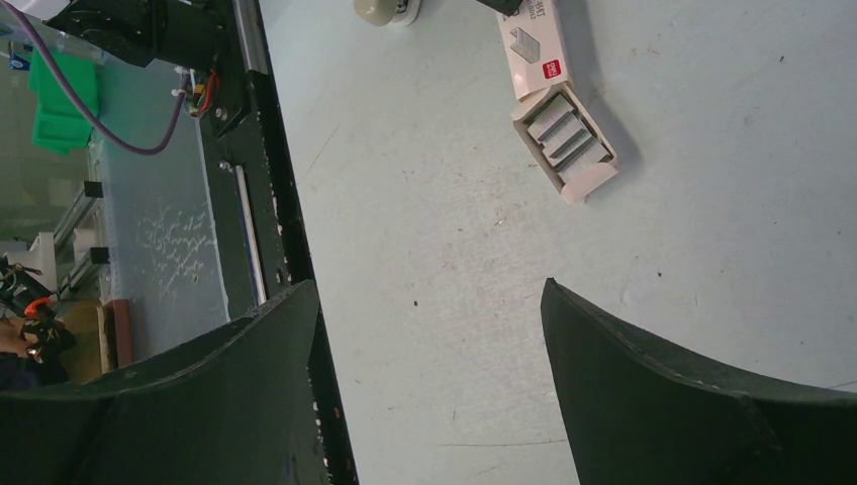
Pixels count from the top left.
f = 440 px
What's the forward offset of the small cardboard staple box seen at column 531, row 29 from the fingertips along the tool axis?
=> about 0.154 m
What's the sideways correction so the jaws line up with the small cardboard staple box?
=> 0.055 m to the right
